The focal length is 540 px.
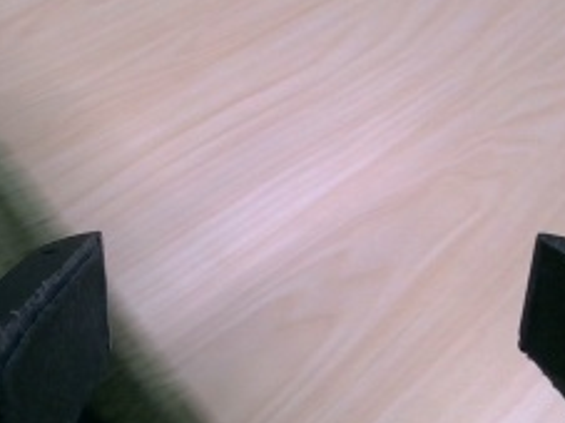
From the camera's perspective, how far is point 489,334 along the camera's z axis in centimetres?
27.6

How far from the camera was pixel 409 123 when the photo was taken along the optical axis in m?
0.337

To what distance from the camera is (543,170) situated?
33.3 centimetres

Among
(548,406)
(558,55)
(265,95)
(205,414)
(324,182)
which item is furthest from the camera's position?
(558,55)

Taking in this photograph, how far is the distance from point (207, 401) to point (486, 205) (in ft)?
0.624

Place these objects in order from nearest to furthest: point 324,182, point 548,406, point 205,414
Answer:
point 205,414, point 548,406, point 324,182

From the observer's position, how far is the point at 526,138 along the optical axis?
344 mm

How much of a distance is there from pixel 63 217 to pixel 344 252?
0.148m

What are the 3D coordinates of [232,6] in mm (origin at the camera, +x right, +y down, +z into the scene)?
(-34, -138, 368)

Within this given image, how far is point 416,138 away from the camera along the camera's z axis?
33.2cm

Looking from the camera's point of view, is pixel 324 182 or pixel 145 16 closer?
pixel 324 182

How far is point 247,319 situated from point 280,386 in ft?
0.117

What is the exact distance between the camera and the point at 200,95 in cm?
32.7

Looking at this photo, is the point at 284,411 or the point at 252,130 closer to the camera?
the point at 284,411

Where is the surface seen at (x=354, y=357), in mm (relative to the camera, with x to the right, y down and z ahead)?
(35, 71, 261)

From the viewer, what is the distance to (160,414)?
0.754 feet

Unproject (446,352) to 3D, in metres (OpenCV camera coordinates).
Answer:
(0.082, 0.070, 0.269)

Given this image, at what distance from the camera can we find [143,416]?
0.228 metres

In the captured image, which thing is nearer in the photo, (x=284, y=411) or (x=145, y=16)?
(x=284, y=411)

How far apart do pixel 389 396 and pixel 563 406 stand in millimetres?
88

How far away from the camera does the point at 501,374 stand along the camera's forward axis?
267 mm

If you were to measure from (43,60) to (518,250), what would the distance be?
30.0 cm

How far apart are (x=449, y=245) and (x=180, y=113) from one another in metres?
0.171
